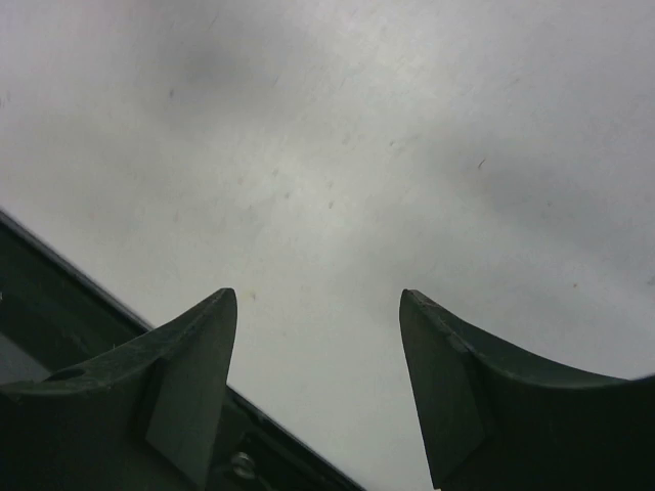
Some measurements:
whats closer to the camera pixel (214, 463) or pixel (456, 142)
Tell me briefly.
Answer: I'd say pixel (456, 142).
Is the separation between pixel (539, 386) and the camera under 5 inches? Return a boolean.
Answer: true
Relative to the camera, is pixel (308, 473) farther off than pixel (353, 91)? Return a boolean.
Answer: true
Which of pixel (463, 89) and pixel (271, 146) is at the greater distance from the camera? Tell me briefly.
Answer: I think pixel (271, 146).
